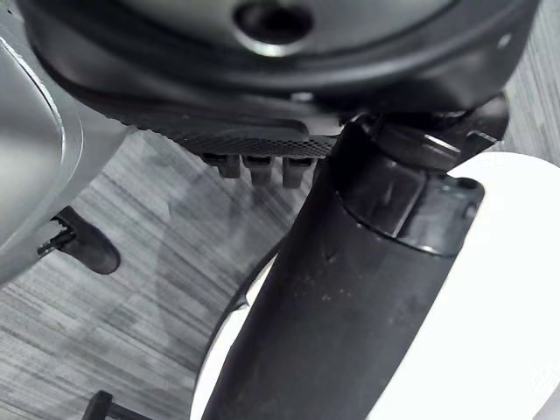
**does pixel [176, 365] sit closer to the lens than pixel [150, 41] does
(Y/N)**
N

**Depth to pixel [157, 232], please. Reply in plain English.**
The camera is 57.5 cm from pixel [157, 232].

**Depth to pixel [431, 38], please. Reply in plain English.**
4.0 cm.

**Estimate the camera's range to pixel [175, 322]. Reply in plain English.**
Roughly 65.6 cm from the viewpoint.

**Please report the distance between the lens and pixel [328, 374]. Reply in plain English.**
I'd estimate 6.1 cm.

**Camera distance of pixel [82, 270]? Reply in plain English.**
55.6 cm.

